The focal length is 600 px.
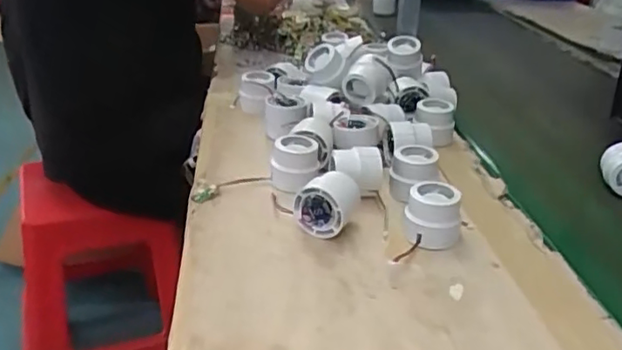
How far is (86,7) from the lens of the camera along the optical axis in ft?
4.22

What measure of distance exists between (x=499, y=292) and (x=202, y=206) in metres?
0.30

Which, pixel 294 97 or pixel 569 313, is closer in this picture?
pixel 569 313

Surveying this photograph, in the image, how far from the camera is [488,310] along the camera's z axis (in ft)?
1.62

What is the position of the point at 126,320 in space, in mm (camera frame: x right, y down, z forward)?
(-519, 411, 1687)

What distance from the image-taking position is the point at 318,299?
49.2 centimetres

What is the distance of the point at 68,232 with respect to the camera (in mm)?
1132

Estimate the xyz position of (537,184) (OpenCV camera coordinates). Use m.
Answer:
(0.305, 0.012, 0.808)

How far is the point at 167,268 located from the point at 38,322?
284 millimetres

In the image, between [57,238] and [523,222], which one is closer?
[523,222]

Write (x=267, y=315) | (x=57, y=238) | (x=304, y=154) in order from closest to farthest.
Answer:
(x=267, y=315)
(x=304, y=154)
(x=57, y=238)

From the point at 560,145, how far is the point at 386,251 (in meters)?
0.46

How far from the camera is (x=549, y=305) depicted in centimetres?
51.1

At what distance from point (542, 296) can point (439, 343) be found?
124mm

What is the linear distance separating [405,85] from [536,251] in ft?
1.13

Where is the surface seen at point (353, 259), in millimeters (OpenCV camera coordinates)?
(39, 77, 547)

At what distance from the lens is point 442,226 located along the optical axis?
0.56 m

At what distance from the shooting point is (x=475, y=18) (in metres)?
1.75

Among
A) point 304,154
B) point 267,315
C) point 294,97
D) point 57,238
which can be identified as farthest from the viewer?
point 57,238

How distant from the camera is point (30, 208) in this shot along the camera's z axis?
3.690 feet

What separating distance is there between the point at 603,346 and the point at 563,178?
14.66 inches

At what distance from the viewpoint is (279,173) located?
2.180ft

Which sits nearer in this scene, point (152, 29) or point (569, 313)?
point (569, 313)
